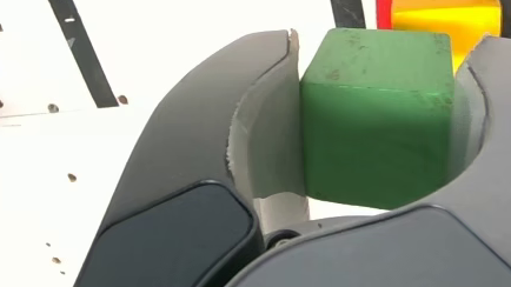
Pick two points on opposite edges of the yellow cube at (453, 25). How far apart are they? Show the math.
Real size ≈ 4.0 cm
Opposite edges: (392, 25), (499, 25)
Size in the image = 499 - 392 = 107 px
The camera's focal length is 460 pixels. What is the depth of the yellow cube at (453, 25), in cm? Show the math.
Depth = focal length * real size / size in the image = 460 * 4.0 / 107 = 17.2 cm
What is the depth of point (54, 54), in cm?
32.7
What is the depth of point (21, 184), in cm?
40.0
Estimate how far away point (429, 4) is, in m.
0.182
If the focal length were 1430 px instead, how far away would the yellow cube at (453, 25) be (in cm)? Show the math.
Depth = focal length * real size / size in the image = 1430 * 4.0 / 107 = 53.5 cm
